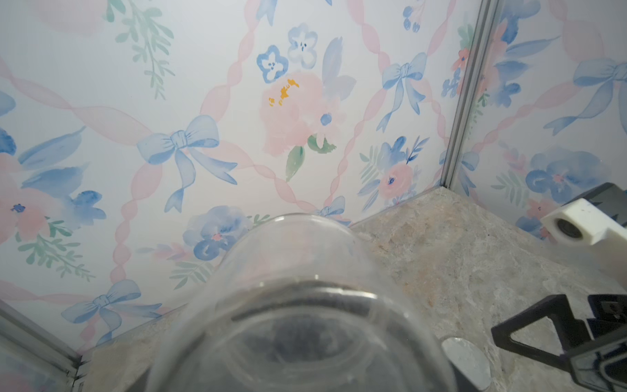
The picture puts the spot at pixel (411, 273) at a depth of 23 inches.
The extra depth of the spot at pixel (325, 200) over the spot at pixel (279, 125) is 6 inches.
distance from the spot at pixel (411, 273) to the spot at pixel (325, 200) is roughly 11 inches
The depth of the spot at pixel (449, 297) is 21 inches.
The nearer to the camera, of the spot at pixel (379, 150) and the spot at pixel (477, 354), is the spot at pixel (477, 354).
From the viewpoint of this photo, the spot at pixel (212, 219) is 21 inches away.
The distance from the spot at pixel (279, 125) to the spot at pixel (379, 150) is 13 inches.
